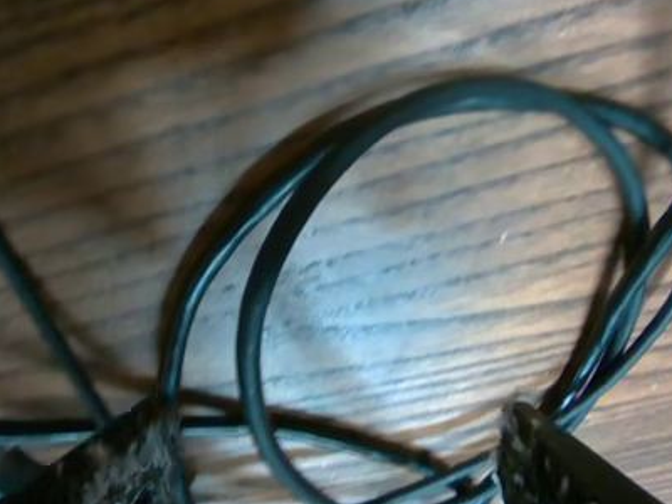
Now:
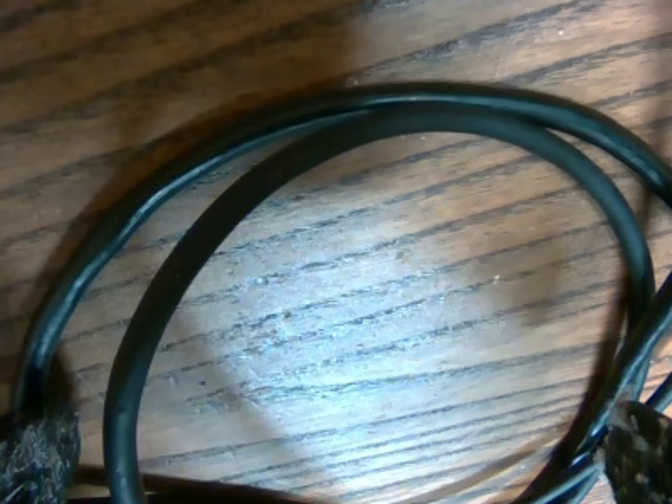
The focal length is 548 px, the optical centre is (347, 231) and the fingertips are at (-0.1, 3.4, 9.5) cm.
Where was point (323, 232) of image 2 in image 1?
[363, 193]
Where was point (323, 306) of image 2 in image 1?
[359, 256]
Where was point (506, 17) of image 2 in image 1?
[519, 20]
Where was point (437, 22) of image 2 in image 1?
[464, 23]
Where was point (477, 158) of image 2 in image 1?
[491, 135]
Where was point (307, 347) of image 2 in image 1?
[343, 292]
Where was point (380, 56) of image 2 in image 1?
[418, 48]
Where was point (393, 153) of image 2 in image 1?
[424, 129]
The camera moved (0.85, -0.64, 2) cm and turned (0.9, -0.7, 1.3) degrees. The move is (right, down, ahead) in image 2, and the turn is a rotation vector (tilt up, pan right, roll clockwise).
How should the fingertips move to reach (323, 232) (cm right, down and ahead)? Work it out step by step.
Same point in image 1: (363, 193)
Lens distortion: small
Without the rotation = (363, 193) rotated by (-0.9, 0.7, -1.3) degrees = (369, 201)
Disparity in x = 369 − 323 = 46 px
Pixels from centre = 369 − 347 = 22 px
Depth = (focal length × move right − pixels from centre × move ahead) ÷ disparity = (548 × 0.85 − 22 × 2) ÷ 46 = (465.8 − 44) ÷ 46 = 421.8 ÷ 46 = 9.2 cm
Right of the camera = (x − centre x) × depth ÷ focal length = (323 − 347) × 9.2 ÷ 548 = -0.4 cm
Down from the camera = (y − centre y) × depth ÷ focal length = (232 − 231) × 9.2 ÷ 548 = 0.0 cm
From the fingertips = (right, down, depth) − fingertips = (-0.4, 0.0, 9.2) − (-0.1, 3.4, 9.5) = (-0.3, -3.4, -0.3) cm
Between the fingers? no
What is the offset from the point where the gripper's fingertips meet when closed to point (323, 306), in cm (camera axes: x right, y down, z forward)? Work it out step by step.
Same point in image 1: (359, 256)
Lens distortion: small
Without the rotation = (359, 256) rotated by (-0.9, 0.7, -1.3) degrees = (366, 264)
Disparity in x = 366 − 323 = 43 px
Pixels from centre = 366 − 347 = 19 px
Depth = (focal length × move right − pixels from centre × move ahead) ÷ disparity = (548 × 0.85 − 19 × 2) ÷ 43 = (465.8 − 38) ÷ 43 = 427.8 ÷ 43 = 9.9 cm
Right of the camera = (x − centre x) × depth ÷ focal length = (323 − 347) × 9.9 ÷ 548 = -0.4 cm
Down from the camera = (y − centre y) × depth ÷ focal length = (306 − 231) × 9.9 ÷ 548 = 1.4 cm
From the fingertips = (right, down, depth) − fingertips = (-0.4, 1.4, 9.9) − (-0.1, 3.4, 9.5) = (-0.3, -2.0, 0.4) cm
Between the fingers? maybe
